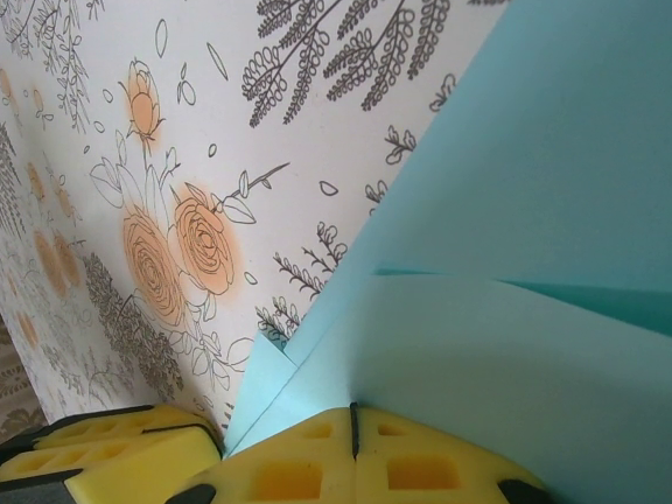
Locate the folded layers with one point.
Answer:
[558, 209]

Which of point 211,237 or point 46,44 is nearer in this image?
point 211,237

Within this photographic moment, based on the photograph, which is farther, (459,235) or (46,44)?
(46,44)

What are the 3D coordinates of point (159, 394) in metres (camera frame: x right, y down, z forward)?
(-0.073, 0.059, 0.189)

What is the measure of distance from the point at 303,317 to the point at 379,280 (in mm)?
26

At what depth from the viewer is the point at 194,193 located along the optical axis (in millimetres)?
113

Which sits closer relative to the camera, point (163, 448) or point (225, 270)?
point (225, 270)

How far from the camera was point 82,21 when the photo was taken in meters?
0.128

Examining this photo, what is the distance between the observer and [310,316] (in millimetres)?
93

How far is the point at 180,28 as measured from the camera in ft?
0.313

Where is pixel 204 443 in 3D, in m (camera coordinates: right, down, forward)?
(-0.043, 0.063, 0.149)

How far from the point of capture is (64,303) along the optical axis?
0.869ft

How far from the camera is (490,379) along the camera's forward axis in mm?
66

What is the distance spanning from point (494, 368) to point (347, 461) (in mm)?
26

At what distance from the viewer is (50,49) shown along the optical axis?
15.2 centimetres

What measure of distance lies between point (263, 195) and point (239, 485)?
0.053 meters

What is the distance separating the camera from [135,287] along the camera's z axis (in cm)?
16.6

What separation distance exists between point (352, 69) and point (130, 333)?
0.163 meters
